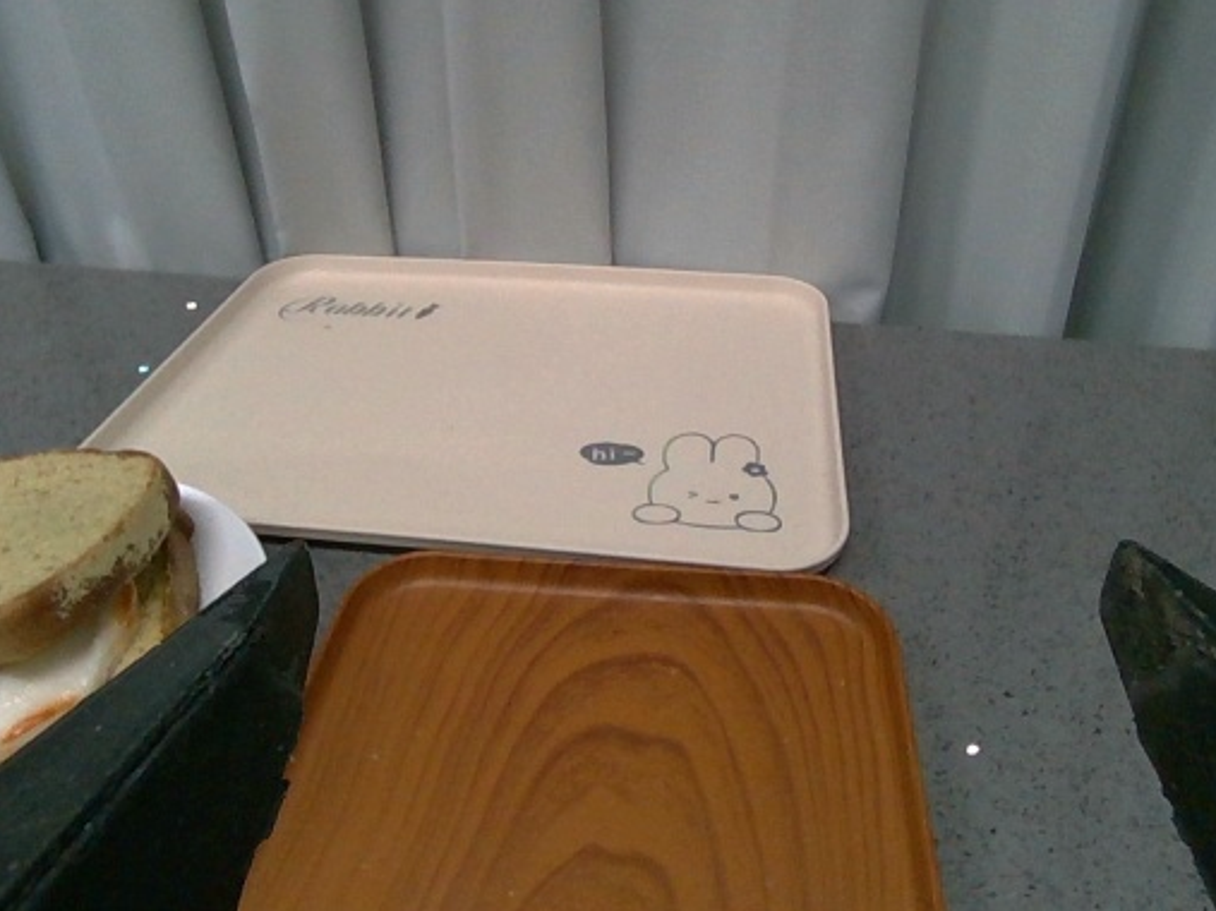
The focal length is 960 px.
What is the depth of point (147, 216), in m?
0.643
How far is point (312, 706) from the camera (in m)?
0.351
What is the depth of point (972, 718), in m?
0.348
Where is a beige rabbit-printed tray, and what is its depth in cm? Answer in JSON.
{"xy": [636, 413], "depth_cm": 51.0}
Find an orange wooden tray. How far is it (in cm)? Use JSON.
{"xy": [540, 734], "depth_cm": 34.2}
